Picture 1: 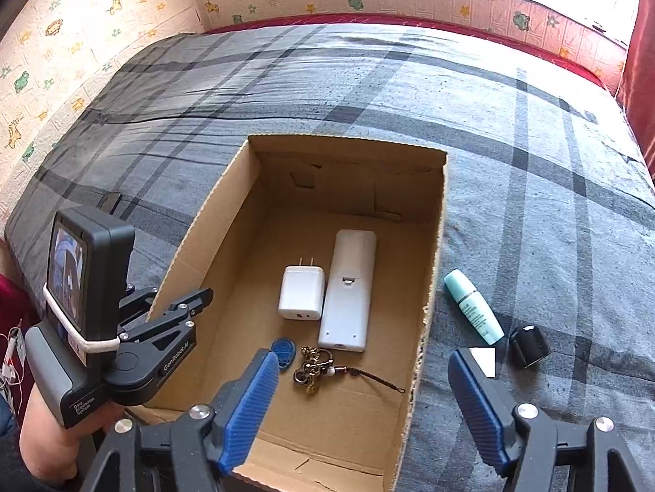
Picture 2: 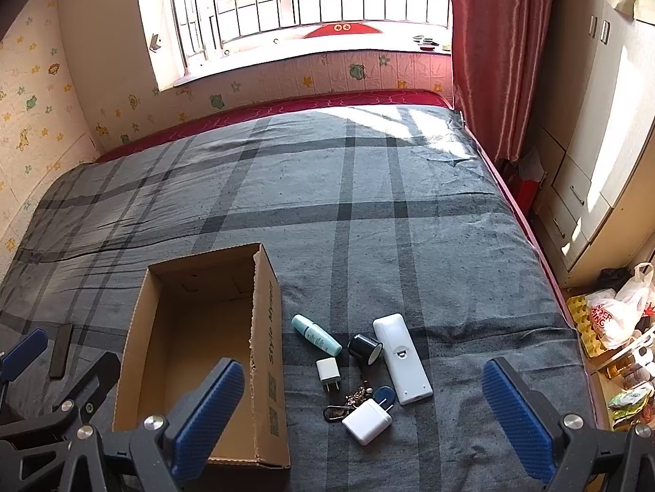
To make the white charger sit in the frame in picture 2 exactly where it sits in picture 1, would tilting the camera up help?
no
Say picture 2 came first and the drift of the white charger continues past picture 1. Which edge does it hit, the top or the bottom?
the top
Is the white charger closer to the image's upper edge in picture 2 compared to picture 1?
no
